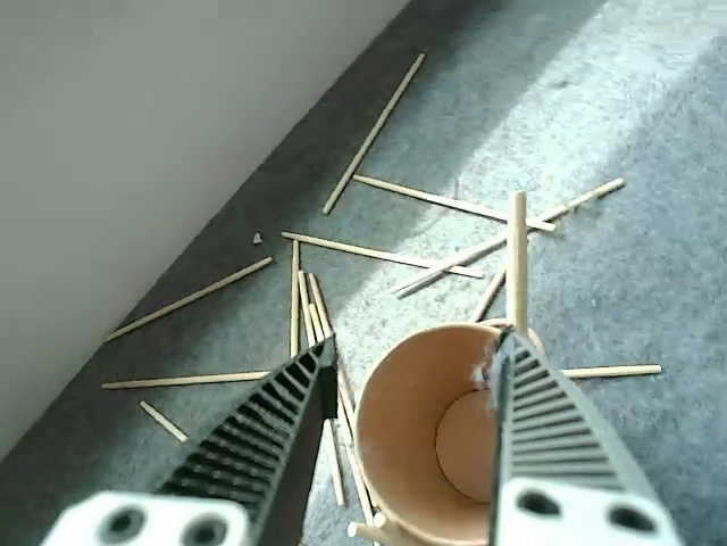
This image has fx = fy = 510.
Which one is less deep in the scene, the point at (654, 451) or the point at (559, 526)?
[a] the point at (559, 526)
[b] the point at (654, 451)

a

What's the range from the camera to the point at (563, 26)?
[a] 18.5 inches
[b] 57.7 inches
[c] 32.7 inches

a

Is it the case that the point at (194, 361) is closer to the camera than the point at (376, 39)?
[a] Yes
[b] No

a

